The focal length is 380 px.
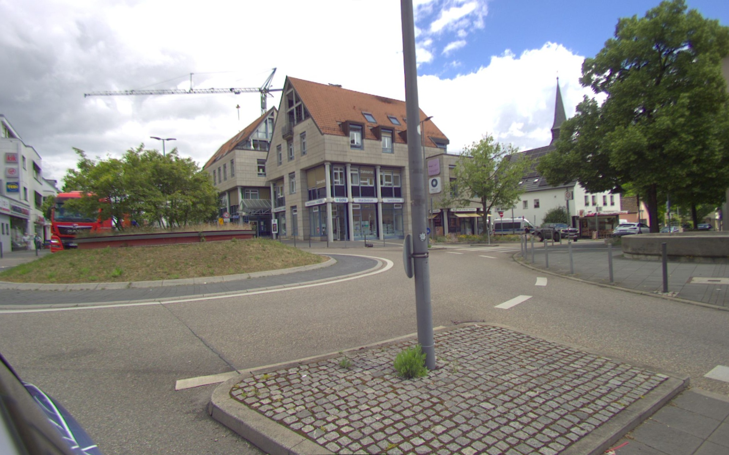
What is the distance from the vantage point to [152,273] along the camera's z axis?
10.7 m

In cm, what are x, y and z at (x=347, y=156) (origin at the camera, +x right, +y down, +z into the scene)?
(-105, -615, 3454)

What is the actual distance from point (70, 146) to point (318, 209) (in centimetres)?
2352

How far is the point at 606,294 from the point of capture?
779 centimetres

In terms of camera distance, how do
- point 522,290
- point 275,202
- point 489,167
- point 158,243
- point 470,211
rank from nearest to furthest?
1. point 522,290
2. point 158,243
3. point 489,167
4. point 470,211
5. point 275,202

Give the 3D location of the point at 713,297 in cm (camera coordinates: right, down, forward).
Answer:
(646, 127, 689)

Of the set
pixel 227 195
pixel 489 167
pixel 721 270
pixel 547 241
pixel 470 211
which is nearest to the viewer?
pixel 721 270

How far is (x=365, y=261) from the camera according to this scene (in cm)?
1685

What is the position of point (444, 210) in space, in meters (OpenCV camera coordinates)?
(8.84, -1.60, 38.99)

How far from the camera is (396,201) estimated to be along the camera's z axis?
3840 cm

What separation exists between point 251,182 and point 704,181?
41692 mm

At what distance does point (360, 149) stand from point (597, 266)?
86.9 ft

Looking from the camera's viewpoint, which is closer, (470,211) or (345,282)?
(345,282)

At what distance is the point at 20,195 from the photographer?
4108 centimetres

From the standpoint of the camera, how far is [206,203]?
16.7 m

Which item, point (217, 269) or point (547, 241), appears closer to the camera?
point (217, 269)

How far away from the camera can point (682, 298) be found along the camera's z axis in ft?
23.2

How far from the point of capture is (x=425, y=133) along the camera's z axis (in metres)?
3.65

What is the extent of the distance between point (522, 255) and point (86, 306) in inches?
651

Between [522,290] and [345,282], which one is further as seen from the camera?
[345,282]

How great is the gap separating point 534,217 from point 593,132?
28.9m

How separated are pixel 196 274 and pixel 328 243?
75.1ft

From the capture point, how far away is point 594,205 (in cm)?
4596
